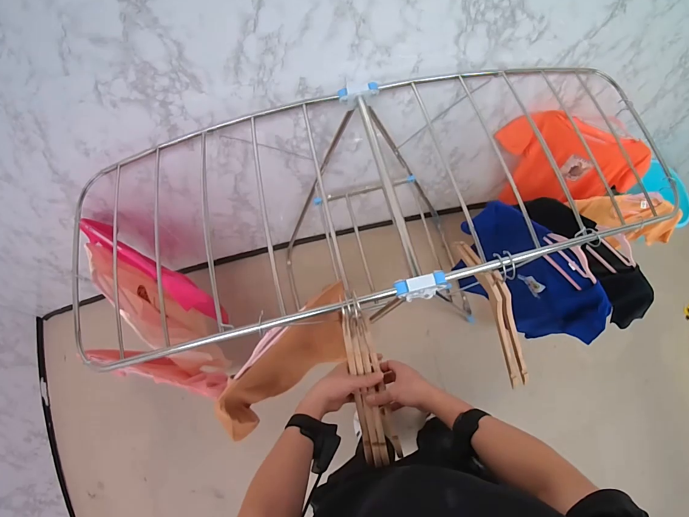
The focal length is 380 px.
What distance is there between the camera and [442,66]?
0.775m

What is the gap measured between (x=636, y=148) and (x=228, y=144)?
1.193 metres

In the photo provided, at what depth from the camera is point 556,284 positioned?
2.751 ft

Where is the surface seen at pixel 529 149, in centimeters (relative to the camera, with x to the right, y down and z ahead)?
(57.4, -35.8, 104.9)

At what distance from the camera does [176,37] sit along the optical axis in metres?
0.565

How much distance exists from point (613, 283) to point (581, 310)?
0.128 metres

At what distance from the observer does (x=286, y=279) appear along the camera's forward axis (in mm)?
1507

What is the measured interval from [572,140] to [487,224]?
473 mm

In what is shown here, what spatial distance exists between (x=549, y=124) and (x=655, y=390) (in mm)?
1506

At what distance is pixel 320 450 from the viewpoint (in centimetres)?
49.8

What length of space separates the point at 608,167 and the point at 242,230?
4.280 feet

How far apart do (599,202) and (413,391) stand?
713 millimetres

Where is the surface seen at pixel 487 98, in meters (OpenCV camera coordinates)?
(0.368, -0.444, 0.897)

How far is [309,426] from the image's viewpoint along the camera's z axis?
496 mm

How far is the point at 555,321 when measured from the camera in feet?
3.040

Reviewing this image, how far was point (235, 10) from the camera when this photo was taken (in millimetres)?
548

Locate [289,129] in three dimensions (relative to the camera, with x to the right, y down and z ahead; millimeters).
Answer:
(-148, -327, 910)

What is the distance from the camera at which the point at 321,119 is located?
88.9cm
